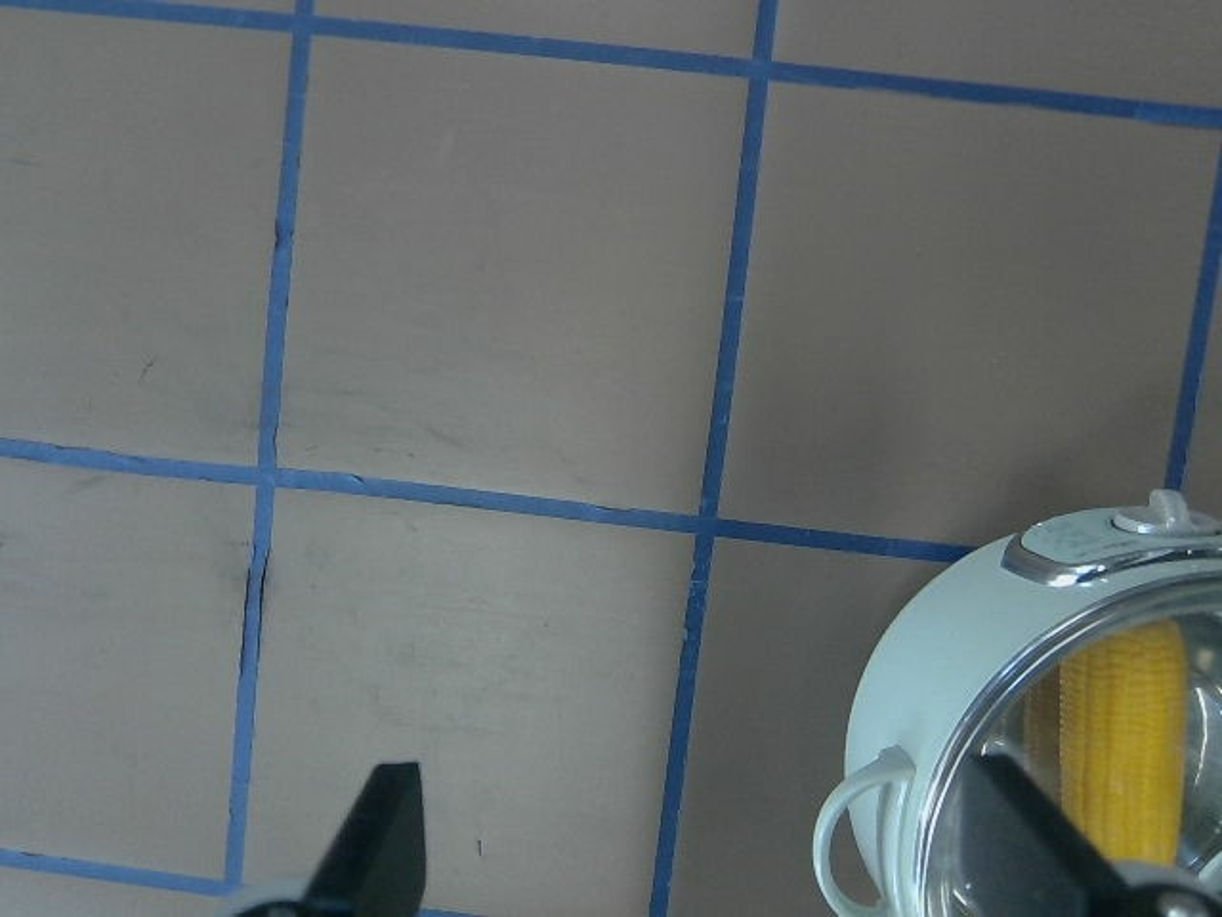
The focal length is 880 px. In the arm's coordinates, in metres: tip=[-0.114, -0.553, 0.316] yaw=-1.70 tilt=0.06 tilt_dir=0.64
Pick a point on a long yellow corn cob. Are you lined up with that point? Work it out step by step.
Long yellow corn cob: pixel (1127, 682)
Going straight down, the gripper lands at: (664, 531)
Gap right in the image ≈ 0.197 m
Gap up in the image ≈ -0.053 m
Image right, in the arm's axes = (cos(yaw), sin(yaw)) = (cos(-1.70), sin(-1.70)) = (-0.129, -0.992)
Image up, in the arm's axes = (-sin(yaw), cos(yaw)) = (0.992, -0.129)
Move = gap right × image right + gap up × image up = 0.197 × (-0.129, -0.992) + (-0.053) × (0.992, -0.129) = (-0.078, -0.189) m
Goal = tip + move = (-0.114, -0.553) + (-0.078, -0.189) = (-0.192, -0.742) m
Distance to move = √((-0.078)² + (-0.189)²) = 0.204 m
Lined up (within 0.02 m)? 0.204 ≥ 0.02, so no
